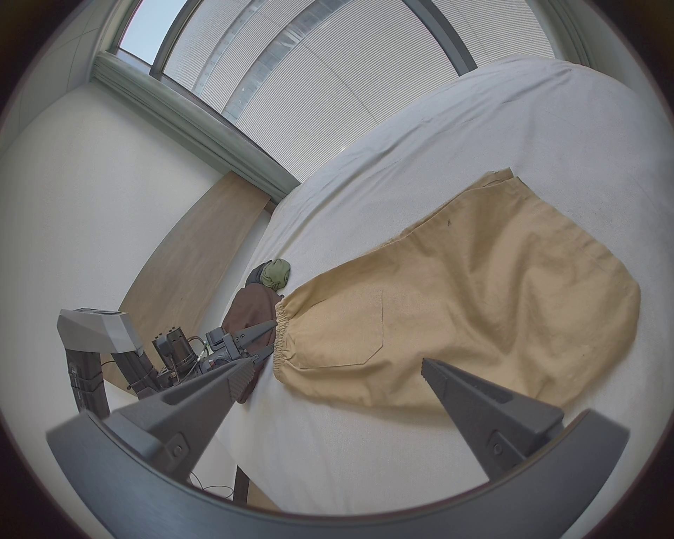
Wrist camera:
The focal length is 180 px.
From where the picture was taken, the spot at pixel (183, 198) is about 92.8cm away.
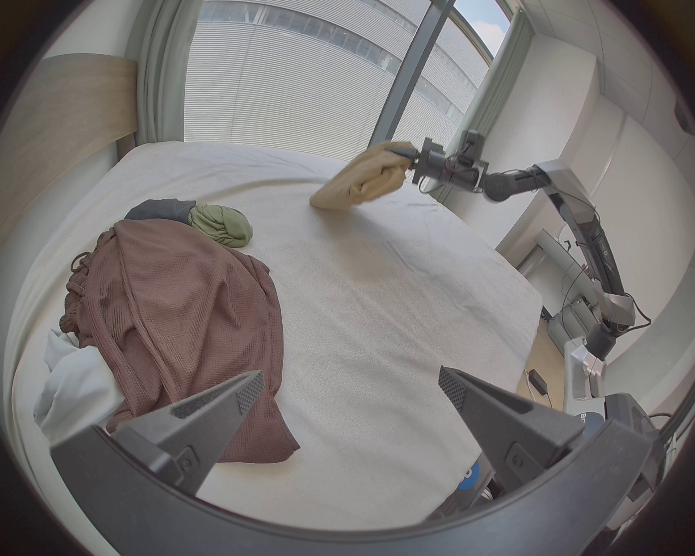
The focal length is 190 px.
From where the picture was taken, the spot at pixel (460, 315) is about 39.5cm away.
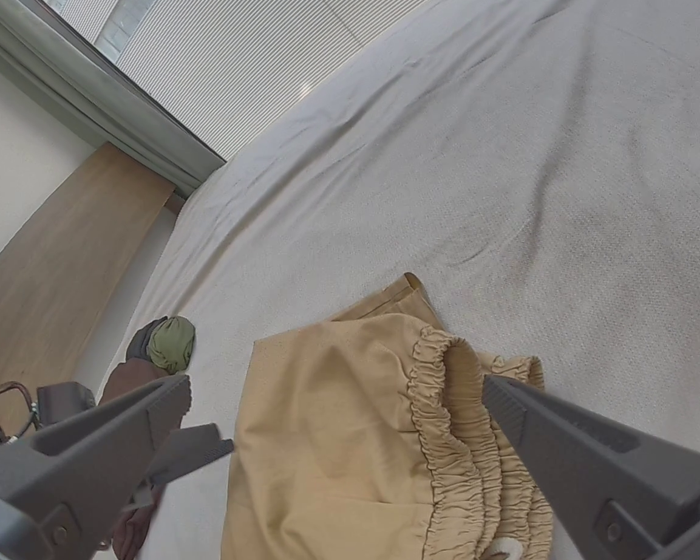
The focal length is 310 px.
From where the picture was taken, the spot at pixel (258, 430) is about 24.6cm away.
